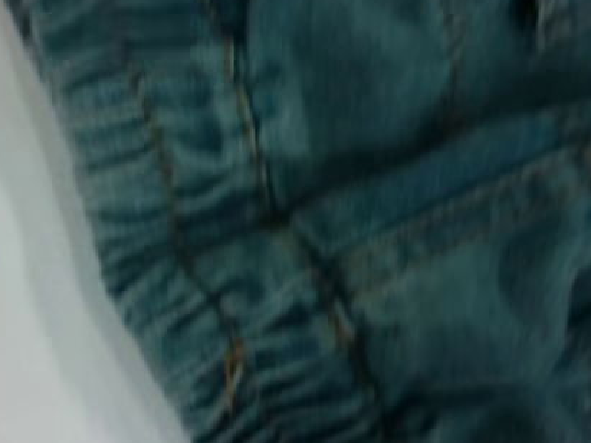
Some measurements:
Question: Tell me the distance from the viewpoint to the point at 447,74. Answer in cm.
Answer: It's about 22.2 cm away.

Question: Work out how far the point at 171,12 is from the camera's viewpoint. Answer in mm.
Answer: 193 mm or so.

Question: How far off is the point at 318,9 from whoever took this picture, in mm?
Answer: Its depth is about 206 mm.

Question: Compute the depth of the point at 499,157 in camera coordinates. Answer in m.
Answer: Roughly 0.226 m.

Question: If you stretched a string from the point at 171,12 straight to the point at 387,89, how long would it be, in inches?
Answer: Roughly 2.2 in in a straight line.

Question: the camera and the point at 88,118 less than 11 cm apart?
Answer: Nope

